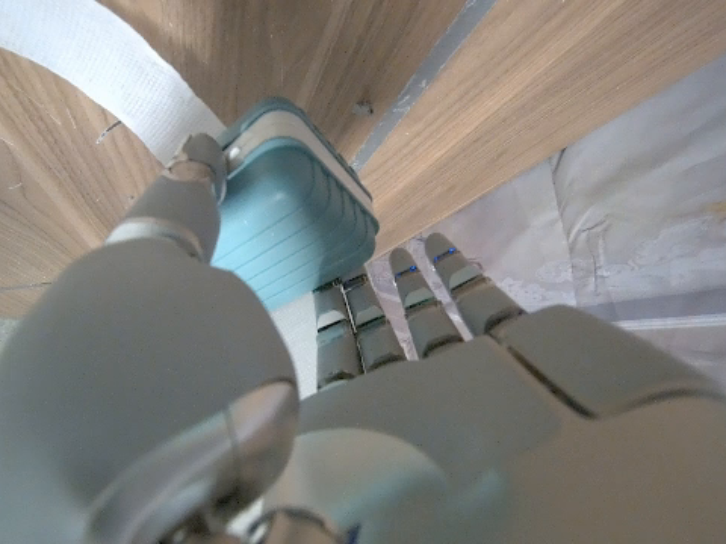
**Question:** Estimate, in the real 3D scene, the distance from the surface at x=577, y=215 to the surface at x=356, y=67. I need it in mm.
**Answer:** 331

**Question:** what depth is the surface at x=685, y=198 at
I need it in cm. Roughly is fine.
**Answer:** 33

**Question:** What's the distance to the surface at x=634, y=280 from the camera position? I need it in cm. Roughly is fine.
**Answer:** 37

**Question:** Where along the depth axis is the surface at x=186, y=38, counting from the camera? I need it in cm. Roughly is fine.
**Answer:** 17

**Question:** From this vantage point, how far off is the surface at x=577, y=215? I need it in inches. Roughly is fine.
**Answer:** 16

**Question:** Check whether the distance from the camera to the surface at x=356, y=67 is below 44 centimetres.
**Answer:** Yes.

